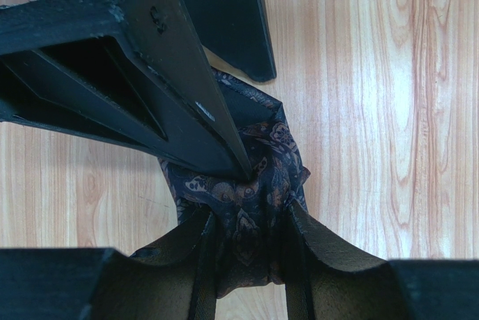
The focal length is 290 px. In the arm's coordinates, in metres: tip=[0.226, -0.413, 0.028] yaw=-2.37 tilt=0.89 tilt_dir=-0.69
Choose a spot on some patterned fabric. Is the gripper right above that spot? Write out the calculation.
Patterned fabric: pixel (248, 205)
Going straight down, the gripper lands at: (253, 199)
Offset right in the picture ≈ 0.002 m
Offset up in the picture ≈ 0.001 m
Picture right, in the arm's axes = (cos(yaw), sin(yaw)) = (cos(-2.37), sin(-2.37)) = (-0.717, -0.697)
Picture up, in the arm's axes = (-sin(yaw), cos(yaw)) = (0.697, -0.717)
Move = offset right × picture right + offset up × picture up = 0.002 × (-0.717, -0.697) + 0.001 × (0.697, -0.717) = (-0.001, -0.002) m
Goal = tip + move = (0.226, -0.413) + (-0.001, -0.002) = (0.225, -0.415) m
Length of the move = √((-0.001)² + (-0.002)²) = 0.002 m
Lined up (within 0.02 m)? 0.002 < 0.02, so yes
